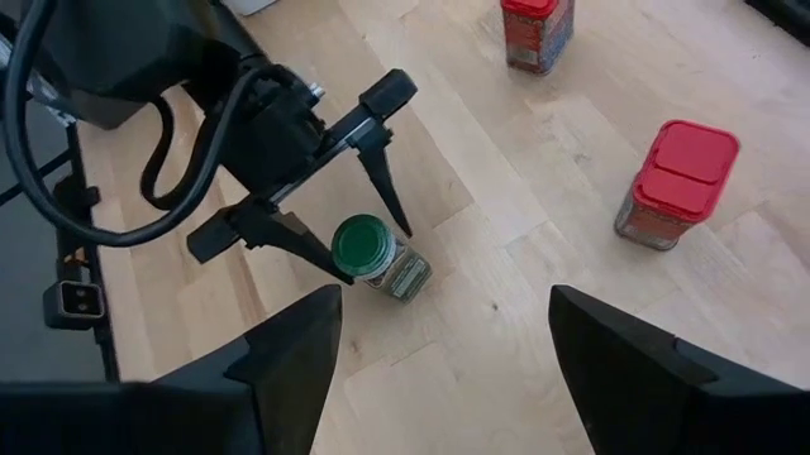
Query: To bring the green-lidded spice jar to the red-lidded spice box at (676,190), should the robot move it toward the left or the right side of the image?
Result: Right
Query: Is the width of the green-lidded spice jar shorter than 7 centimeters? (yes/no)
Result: Yes
